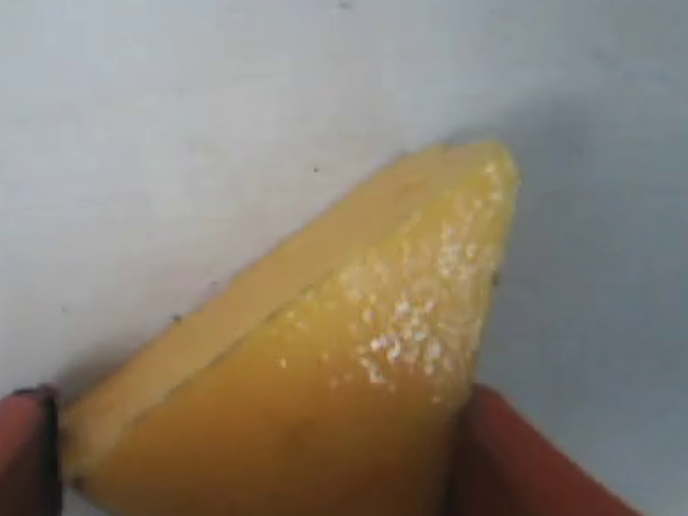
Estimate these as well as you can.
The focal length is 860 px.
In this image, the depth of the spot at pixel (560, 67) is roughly 14.4 centimeters.
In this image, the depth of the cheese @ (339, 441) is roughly 10.9 centimeters.
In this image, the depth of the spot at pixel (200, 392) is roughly 10.4 centimeters.
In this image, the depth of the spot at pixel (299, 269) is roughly 11.5 centimeters.
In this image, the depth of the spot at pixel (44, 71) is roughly 11.0 centimeters.
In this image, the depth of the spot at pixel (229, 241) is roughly 12.7 centimeters.
